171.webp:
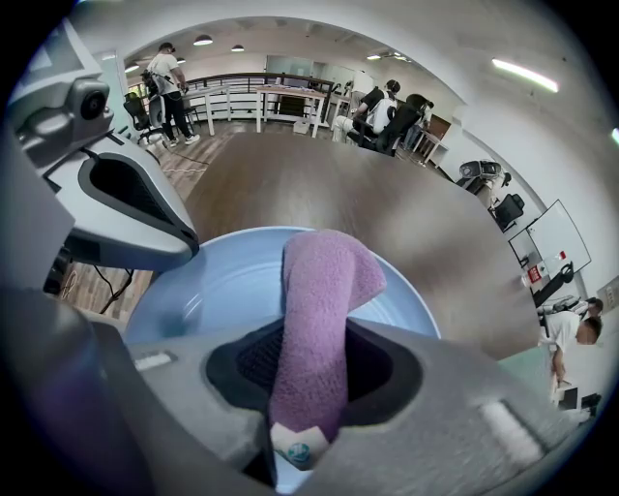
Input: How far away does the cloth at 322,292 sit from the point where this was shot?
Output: Approx. 90 mm.
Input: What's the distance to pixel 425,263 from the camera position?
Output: Approx. 178 mm.
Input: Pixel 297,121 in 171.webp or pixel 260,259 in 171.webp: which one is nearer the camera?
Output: Pixel 260,259 in 171.webp.
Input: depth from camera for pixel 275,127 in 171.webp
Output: Approx. 2407 mm.
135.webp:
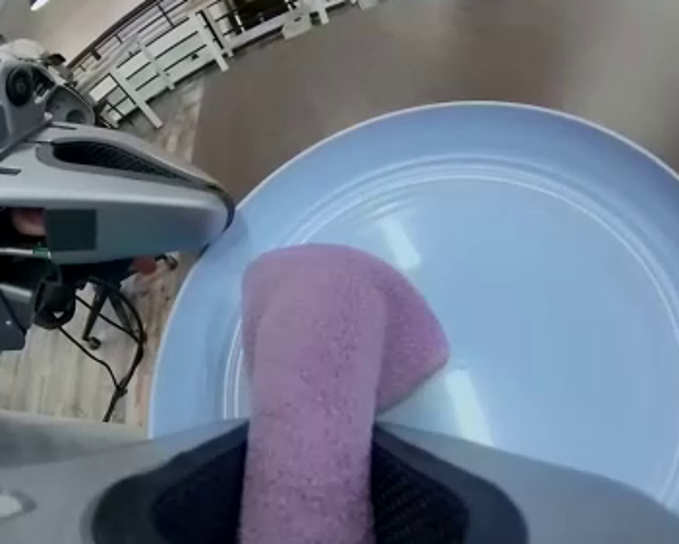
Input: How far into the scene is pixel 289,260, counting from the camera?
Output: Approx. 112 mm.
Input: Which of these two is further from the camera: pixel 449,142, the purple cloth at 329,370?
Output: Pixel 449,142.
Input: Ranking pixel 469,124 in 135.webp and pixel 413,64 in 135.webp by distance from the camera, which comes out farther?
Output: Pixel 413,64 in 135.webp.
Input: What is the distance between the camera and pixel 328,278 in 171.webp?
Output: Approx. 96 mm.
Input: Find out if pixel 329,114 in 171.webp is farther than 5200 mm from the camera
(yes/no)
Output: No.
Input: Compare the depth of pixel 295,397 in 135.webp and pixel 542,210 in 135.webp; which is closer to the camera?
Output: Pixel 295,397 in 135.webp.
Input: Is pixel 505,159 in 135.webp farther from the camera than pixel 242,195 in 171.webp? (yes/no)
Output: No.
